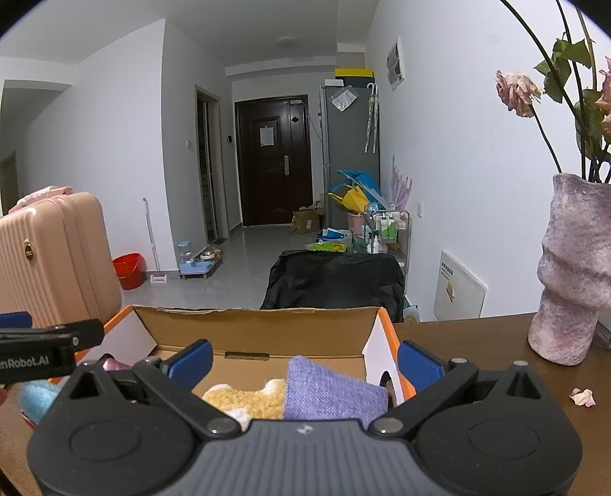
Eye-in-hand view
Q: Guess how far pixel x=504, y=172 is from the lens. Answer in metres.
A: About 0.67 metres.
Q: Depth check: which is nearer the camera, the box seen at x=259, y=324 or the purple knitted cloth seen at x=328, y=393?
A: The purple knitted cloth.
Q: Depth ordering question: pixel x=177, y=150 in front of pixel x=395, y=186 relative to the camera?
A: No.
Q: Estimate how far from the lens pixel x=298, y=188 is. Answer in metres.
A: About 4.41 metres.
